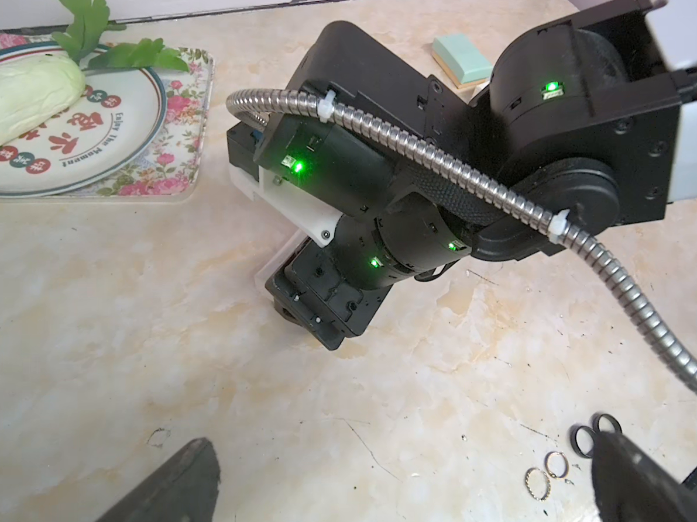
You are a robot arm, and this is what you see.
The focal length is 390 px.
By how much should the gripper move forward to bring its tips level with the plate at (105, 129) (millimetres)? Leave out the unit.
336
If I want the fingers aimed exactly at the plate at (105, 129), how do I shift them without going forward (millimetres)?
left by 296 and up by 2
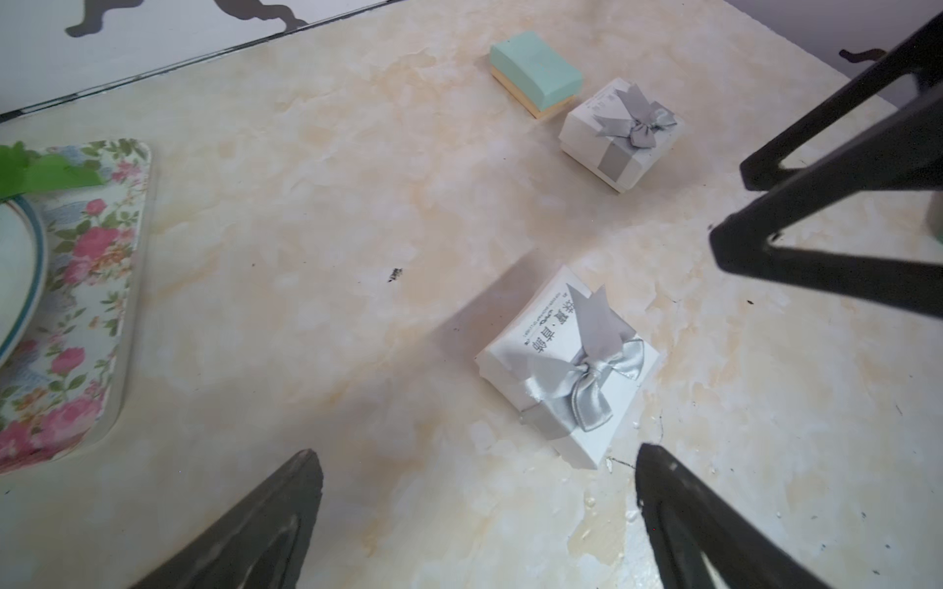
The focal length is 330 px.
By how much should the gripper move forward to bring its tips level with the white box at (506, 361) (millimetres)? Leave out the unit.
70
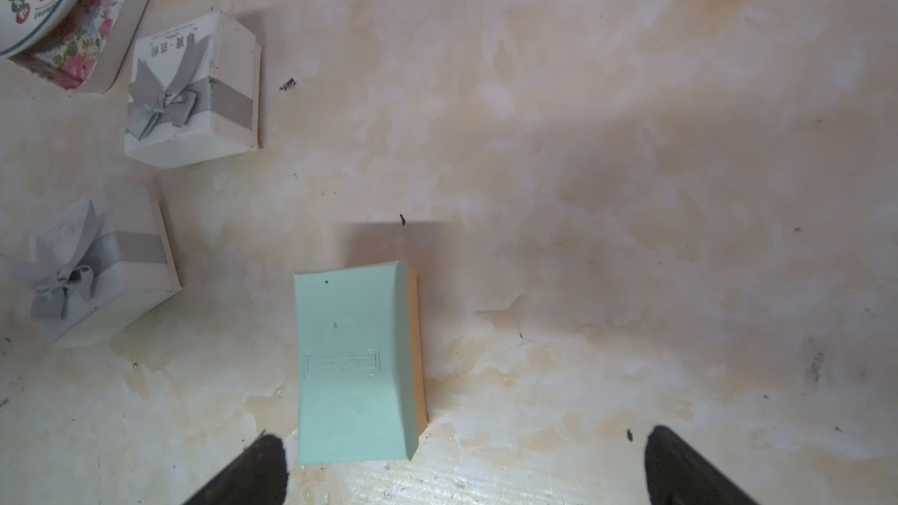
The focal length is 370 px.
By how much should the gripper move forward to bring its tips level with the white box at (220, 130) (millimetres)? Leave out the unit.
153
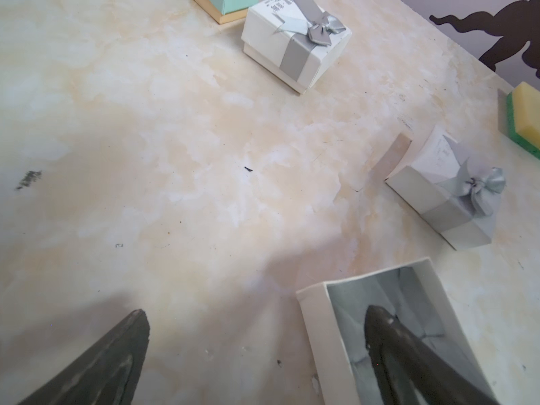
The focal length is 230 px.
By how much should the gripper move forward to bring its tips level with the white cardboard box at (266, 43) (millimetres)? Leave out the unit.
166
